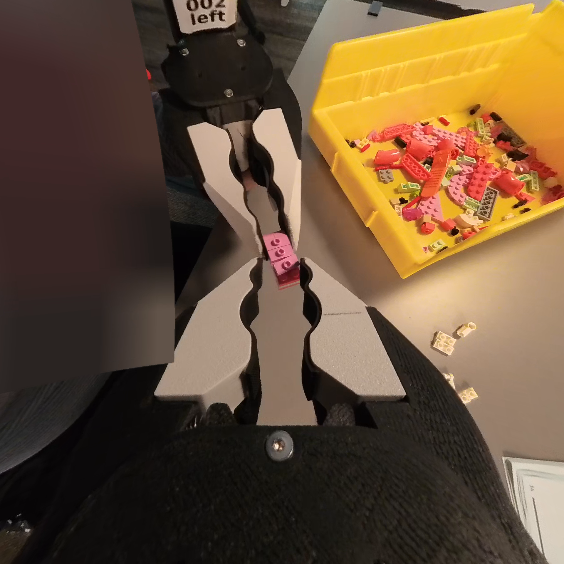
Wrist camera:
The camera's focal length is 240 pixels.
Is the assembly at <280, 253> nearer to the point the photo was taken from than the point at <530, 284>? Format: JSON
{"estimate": true}
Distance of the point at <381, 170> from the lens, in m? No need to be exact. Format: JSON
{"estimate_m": 0.29}
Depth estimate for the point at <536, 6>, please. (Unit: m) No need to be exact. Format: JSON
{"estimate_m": 0.68}
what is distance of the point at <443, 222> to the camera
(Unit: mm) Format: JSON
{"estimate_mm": 261}
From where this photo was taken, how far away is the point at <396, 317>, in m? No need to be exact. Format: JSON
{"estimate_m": 0.23}
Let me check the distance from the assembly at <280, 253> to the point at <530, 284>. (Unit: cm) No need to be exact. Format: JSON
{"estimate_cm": 28}
